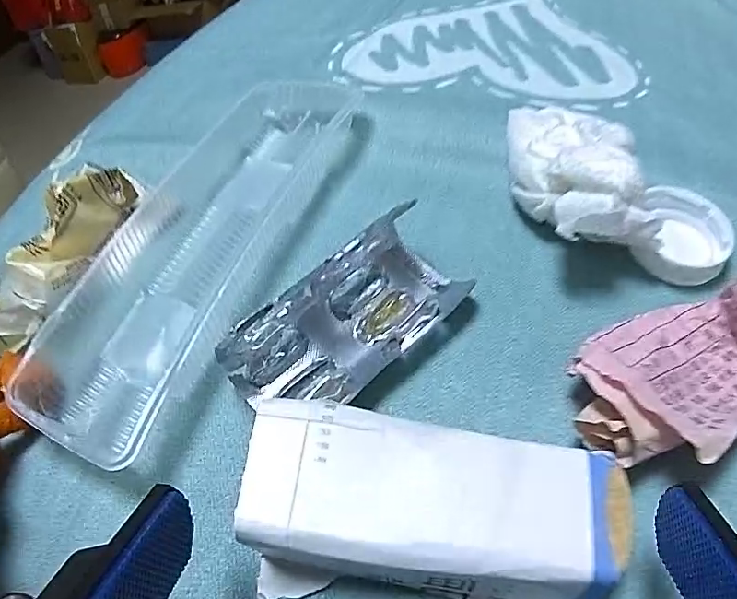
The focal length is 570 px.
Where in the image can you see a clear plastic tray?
(204, 269)

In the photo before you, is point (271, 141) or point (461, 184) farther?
point (271, 141)

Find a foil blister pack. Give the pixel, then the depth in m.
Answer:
(352, 319), 0.165 m

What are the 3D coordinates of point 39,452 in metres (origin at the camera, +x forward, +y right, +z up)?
(0.161, -0.111, -0.048)

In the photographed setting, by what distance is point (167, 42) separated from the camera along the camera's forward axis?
6.587 ft

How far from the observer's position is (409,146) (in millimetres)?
232

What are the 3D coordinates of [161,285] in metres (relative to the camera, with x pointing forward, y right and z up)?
(0.199, -0.076, 0.006)

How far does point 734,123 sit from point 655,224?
13.0cm

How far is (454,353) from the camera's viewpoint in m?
0.17

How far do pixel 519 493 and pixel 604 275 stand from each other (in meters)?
0.10

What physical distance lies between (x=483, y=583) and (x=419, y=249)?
115 mm

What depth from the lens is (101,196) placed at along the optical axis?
202 mm

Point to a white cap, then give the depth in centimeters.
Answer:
[687,232], 17.1 centimeters

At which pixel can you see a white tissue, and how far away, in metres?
[573,171], 0.169 metres

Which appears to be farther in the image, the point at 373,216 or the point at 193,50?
the point at 193,50

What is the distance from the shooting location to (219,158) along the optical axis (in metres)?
0.24

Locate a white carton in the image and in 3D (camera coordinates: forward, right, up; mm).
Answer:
(434, 511), at (109, 13, -43)

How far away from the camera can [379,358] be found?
0.16 metres

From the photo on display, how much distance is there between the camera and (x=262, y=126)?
0.25 meters

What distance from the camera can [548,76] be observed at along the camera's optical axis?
261 millimetres

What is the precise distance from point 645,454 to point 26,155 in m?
2.29

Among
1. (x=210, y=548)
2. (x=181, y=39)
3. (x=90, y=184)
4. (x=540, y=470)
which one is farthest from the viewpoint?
(x=181, y=39)
